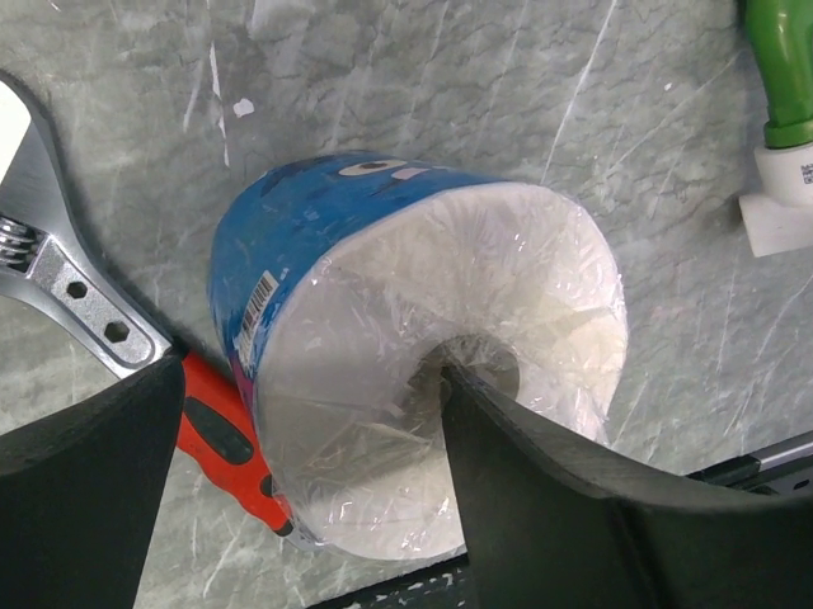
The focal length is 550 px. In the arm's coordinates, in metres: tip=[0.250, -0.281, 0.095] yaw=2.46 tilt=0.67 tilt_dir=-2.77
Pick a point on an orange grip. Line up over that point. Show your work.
Orange grip: at (220, 443)
Spot straight below the gripper: (310, 372)
Error right in the image ≈ -0.016 m
Error up in the image ≈ -0.060 m
Image right, in the arm's axes = (cos(yaw), sin(yaw)) = (cos(2.46), sin(2.46)) = (-0.777, 0.630)
Image up, in the arm's axes = (-sin(yaw), cos(yaw)) = (-0.630, -0.777)
Move = error right * image right + error up * image up = -0.016 * (-0.777, 0.630) + (-0.060) * (-0.630, -0.777) = (0.050, 0.037) m
Goal = tip + move = (0.250, -0.281) + (0.050, 0.037) = (0.300, -0.244) m
Length of the move = sqrt(0.050^2 + 0.037^2) = 0.062 m
Already lined up (within 0.02 m)? 0.062 >= 0.02, so no
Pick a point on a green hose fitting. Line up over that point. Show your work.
Green hose fitting: at (770, 28)
Spot straight below the gripper: (310, 372)
Error right in the image ≈ 0.232 m
Error up in the image ≈ 0.108 m
Image right, in the arm's axes = (cos(yaw), sin(yaw)) = (cos(2.46), sin(2.46)) = (-0.777, 0.630)
Image up, in the arm's axes = (-sin(yaw), cos(yaw)) = (-0.630, -0.777)
Move = error right * image right + error up * image up = 0.232 * (-0.777, 0.630) + 0.108 * (-0.630, -0.777) = (-0.248, 0.062) m
Goal = tip + move = (0.250, -0.281) + (-0.248, 0.062) = (0.002, -0.219) m
Length of the move = sqrt((-0.248)^2 + 0.062^2) = 0.256 m
Already lined up (within 0.02 m)? 0.256 >= 0.02, so no
